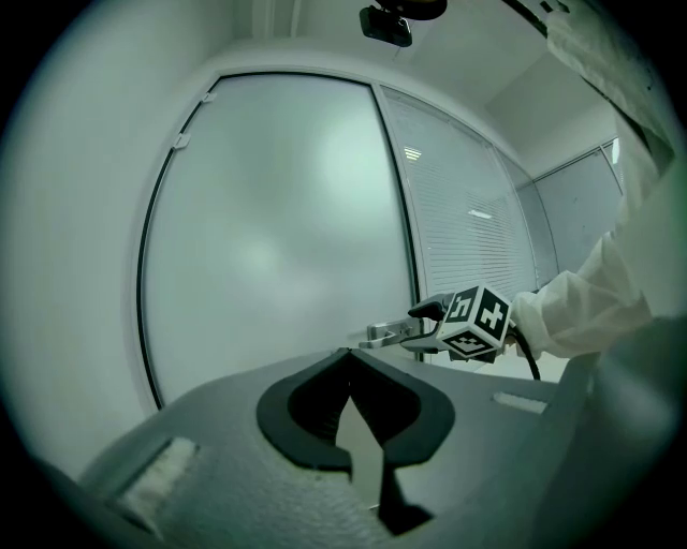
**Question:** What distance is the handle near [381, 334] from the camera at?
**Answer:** Maybe 45.3 centimeters.

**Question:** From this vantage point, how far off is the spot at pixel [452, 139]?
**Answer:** It's about 72.6 centimeters away.

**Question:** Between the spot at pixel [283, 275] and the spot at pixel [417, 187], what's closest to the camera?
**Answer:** The spot at pixel [283, 275], it seems.

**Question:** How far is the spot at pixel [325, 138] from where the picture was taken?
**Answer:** Around 49.6 centimeters.

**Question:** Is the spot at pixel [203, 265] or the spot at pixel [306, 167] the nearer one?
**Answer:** The spot at pixel [203, 265] is nearer.

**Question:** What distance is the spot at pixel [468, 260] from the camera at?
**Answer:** Roughly 60.1 centimeters.

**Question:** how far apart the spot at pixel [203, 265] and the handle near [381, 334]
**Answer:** About 53.7 centimeters.

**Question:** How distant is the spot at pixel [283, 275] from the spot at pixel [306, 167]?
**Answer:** I'd say 35.1 centimeters.

